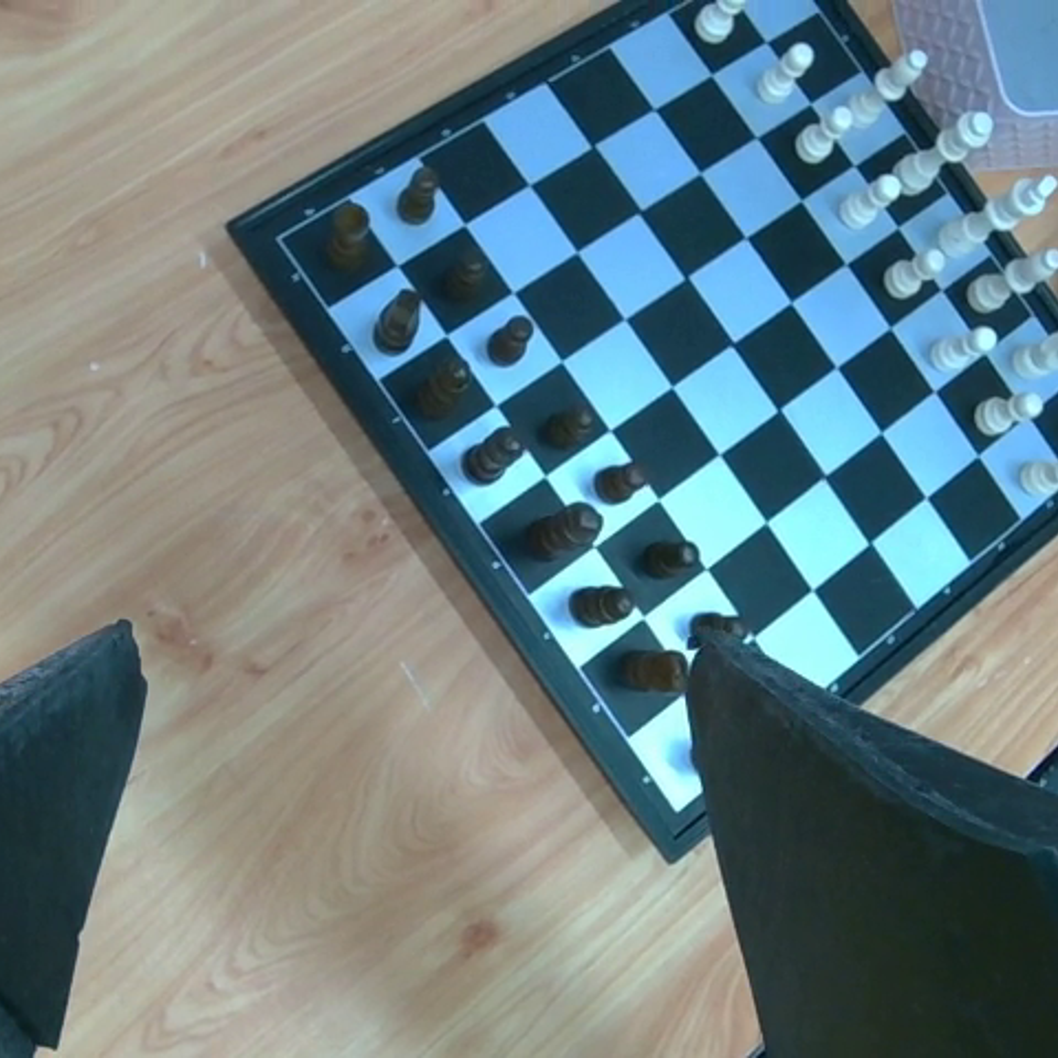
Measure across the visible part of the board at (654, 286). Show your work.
Real size ≈ 31.3 cm
Edge pixels: (503, 71), (913, 656)
Size in pixels = sqrt((913 - 503)^2 + (656 - 71)^2) = 714 px
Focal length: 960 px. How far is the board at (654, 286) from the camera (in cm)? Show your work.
Distance = focal length * real size / size in pixels = 960 * 31.3 / 714 = 42.1 cm
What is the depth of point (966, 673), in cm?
44.3
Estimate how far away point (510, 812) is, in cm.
39.6
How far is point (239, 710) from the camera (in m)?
0.38
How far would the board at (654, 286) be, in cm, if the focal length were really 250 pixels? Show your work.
Distance = focal length * real size / size in pixels = 250 * 31.3 / 714 = 11.0 cm
